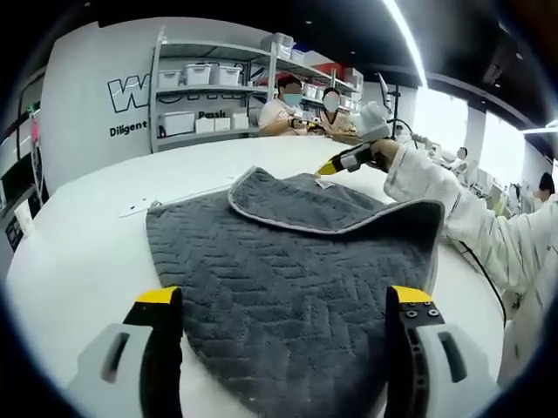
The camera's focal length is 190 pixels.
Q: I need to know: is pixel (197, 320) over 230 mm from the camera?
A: no
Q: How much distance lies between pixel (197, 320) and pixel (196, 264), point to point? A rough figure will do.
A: 67 mm
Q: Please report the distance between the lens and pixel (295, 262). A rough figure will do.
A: 187 mm
